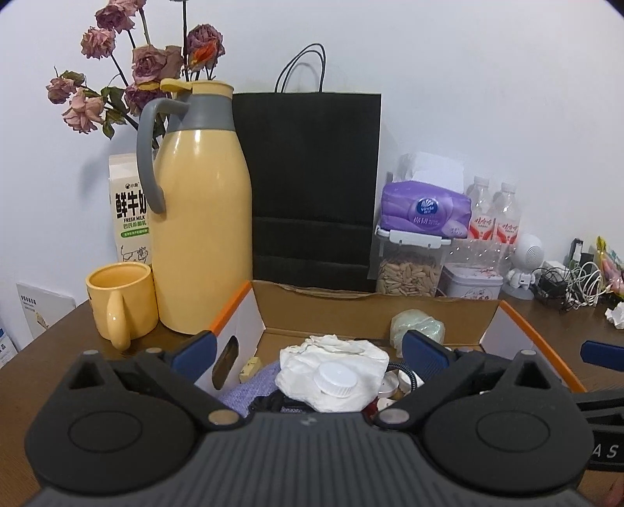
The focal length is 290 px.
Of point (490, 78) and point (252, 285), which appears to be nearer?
point (252, 285)

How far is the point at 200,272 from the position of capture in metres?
0.327

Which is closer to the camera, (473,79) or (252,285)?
(252,285)

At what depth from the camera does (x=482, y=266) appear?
479 mm

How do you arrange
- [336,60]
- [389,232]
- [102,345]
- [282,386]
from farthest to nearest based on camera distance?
1. [336,60]
2. [389,232]
3. [102,345]
4. [282,386]

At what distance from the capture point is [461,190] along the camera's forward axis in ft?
1.372

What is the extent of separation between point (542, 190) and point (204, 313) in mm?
710

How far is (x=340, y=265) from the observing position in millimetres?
459

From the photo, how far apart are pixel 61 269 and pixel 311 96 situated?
854 millimetres

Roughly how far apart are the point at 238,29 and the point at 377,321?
1.975 feet

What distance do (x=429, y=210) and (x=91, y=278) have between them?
48.2cm

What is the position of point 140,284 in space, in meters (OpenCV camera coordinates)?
(-0.209, 0.028, 0.315)

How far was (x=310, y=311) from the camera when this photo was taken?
0.352 meters

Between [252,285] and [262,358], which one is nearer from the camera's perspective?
[262,358]

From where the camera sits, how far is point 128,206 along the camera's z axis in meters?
0.389

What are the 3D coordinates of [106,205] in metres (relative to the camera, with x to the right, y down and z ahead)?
(-0.498, -0.136, 0.577)

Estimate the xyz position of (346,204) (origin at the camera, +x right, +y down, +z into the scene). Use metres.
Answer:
(0.055, -0.086, 0.431)

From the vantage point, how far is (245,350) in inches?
11.66

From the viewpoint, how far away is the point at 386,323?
0.347 meters

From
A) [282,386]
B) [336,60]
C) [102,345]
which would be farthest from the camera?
[336,60]

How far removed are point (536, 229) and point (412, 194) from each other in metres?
0.389

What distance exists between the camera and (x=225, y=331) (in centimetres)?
26.0

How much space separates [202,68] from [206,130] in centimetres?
13.4
